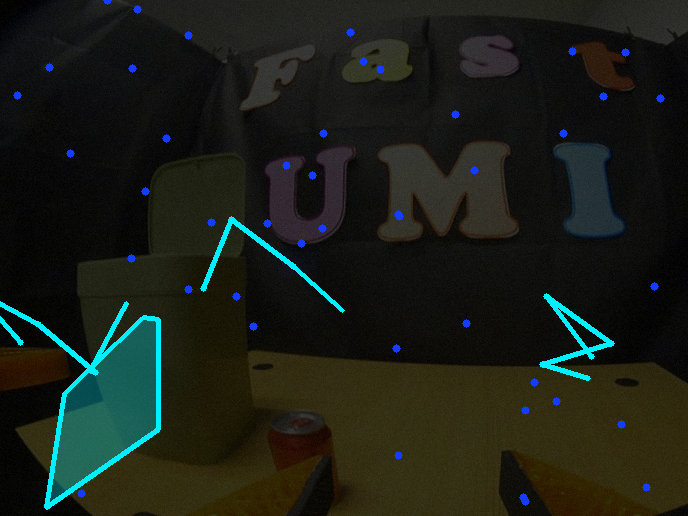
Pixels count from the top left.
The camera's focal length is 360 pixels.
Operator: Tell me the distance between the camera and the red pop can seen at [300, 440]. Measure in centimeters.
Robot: 25.3cm.
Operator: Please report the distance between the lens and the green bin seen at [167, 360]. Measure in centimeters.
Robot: 34.6cm.
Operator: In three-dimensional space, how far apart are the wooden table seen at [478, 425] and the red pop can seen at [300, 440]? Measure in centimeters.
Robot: 31.9cm.
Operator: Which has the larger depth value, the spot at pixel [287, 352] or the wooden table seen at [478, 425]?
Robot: The spot at pixel [287, 352].
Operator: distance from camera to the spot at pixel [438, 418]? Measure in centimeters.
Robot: 48.5cm.
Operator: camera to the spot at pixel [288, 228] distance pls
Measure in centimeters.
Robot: 104.9cm.
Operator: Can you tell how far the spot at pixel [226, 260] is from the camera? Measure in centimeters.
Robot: 43.3cm.
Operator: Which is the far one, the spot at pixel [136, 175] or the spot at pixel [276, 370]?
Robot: The spot at pixel [136, 175].
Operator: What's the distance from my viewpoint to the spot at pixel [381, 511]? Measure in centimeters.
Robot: 25.2cm.
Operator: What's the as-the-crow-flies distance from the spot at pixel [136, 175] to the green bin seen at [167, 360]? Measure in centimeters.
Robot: 97.9cm.
